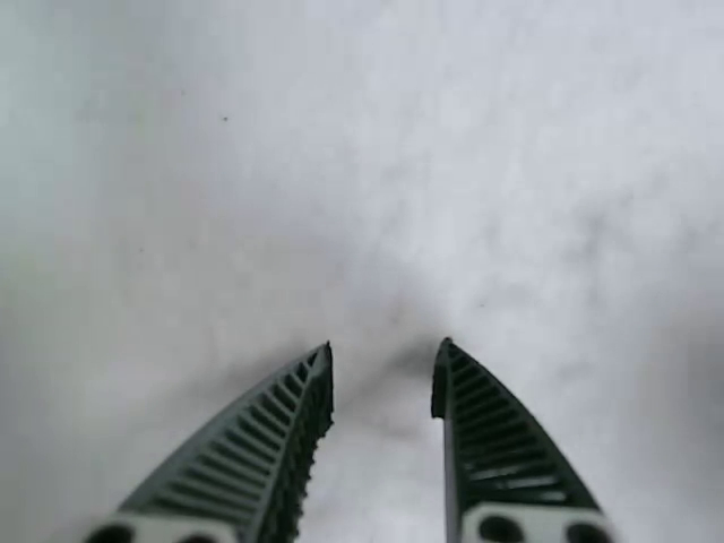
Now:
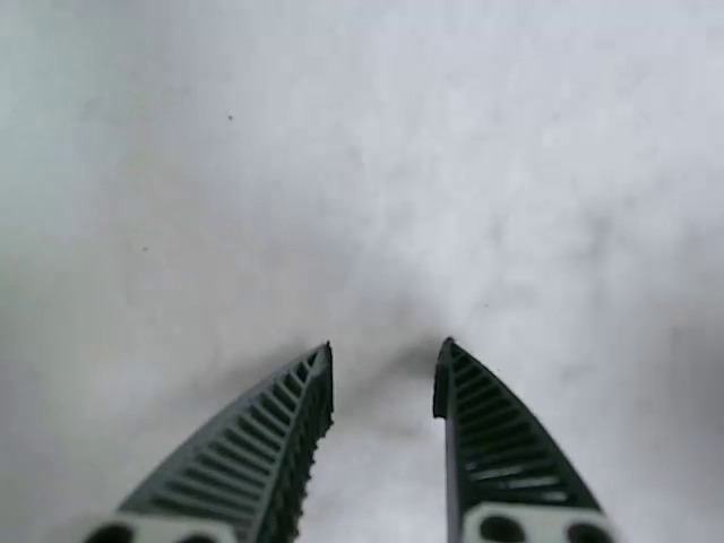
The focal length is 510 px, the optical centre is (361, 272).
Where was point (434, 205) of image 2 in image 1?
[431, 205]
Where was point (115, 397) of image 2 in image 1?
[114, 398]
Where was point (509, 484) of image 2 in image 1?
[508, 484]
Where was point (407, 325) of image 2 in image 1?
[404, 325]
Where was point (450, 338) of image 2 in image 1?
[448, 338]
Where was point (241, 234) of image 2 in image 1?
[238, 236]
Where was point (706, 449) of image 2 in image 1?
[703, 448]
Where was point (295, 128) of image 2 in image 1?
[291, 129]
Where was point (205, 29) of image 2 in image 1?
[200, 31]
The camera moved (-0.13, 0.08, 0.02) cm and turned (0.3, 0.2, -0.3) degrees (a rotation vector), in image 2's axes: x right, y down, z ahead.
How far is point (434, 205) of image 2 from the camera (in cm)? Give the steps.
In image 1: (431, 205)
Lens distortion: small
Without the rotation = (431, 205) rotated by (-0.3, -0.2, 0.3) degrees = (429, 208)
Parallax in x = 429 - 434 = -5 px, too small to triangulate
Depth by eye ≈ 12.7 cm
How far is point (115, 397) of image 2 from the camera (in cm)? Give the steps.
In image 1: (114, 398)
Lens distortion: small
Without the rotation = (114, 398) rotated by (-0.3, -0.2, 0.3) degrees = (111, 400)
Parallax in x = 111 - 115 = -4 px, too small to triangulate
Depth by eye ≈ 13.5 cm
